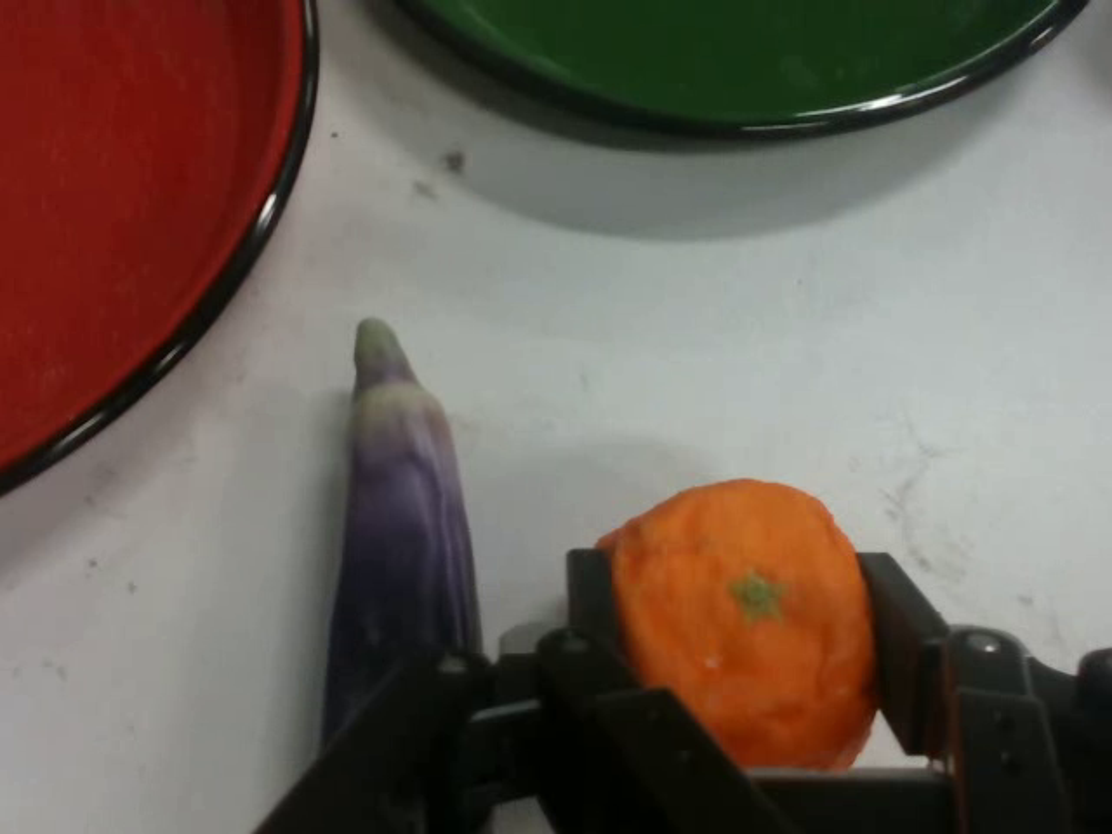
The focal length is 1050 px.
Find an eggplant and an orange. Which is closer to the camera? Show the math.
Eggplant: pixel (402, 522), depth ≈ 19.2 cm
Orange: pixel (746, 617), depth ≈ 15.6 cm
Depths: 15.6 < 19.2
Answer: orange
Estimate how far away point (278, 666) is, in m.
0.221
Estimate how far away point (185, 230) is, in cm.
24.9
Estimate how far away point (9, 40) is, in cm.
27.1
